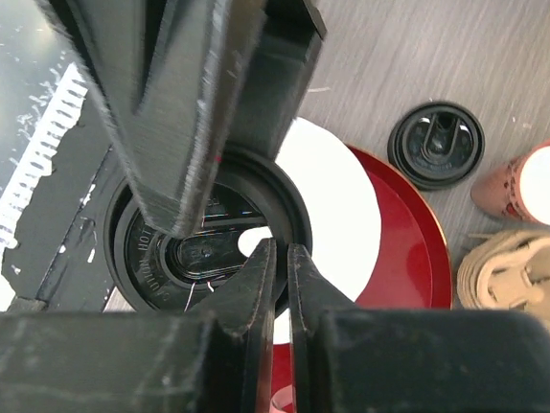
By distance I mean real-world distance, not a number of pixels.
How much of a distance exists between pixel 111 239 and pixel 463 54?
0.416 metres

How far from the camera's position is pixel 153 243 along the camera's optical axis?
158mm

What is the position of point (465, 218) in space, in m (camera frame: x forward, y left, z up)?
(0.403, -0.209, -0.014)

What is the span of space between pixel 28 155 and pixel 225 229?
0.297 m

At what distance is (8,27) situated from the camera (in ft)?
1.187

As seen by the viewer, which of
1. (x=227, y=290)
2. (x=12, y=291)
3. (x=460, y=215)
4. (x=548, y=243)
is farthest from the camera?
(x=460, y=215)

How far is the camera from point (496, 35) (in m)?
0.412

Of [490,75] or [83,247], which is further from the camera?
[490,75]

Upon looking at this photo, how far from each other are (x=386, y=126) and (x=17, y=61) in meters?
0.369

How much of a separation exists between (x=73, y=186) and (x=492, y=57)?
464 millimetres

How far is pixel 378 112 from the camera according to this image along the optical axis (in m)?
0.397

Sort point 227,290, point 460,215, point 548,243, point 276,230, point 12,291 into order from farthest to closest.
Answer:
point 460,215
point 12,291
point 548,243
point 276,230
point 227,290

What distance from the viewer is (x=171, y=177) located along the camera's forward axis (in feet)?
0.352

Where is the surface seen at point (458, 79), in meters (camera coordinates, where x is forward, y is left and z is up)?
(0.406, -0.204, 0.141)

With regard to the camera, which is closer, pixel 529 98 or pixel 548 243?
pixel 548 243

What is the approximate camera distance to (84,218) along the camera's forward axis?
36.4cm

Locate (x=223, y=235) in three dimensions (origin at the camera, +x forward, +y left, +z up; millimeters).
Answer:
(163, 22, -12)

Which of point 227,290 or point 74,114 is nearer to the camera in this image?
point 227,290

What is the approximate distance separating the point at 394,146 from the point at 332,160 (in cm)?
7.6

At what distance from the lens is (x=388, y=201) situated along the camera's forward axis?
390 mm

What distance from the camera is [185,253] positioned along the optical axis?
0.532 ft

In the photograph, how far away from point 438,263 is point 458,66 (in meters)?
0.219

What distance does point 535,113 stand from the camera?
41.4cm
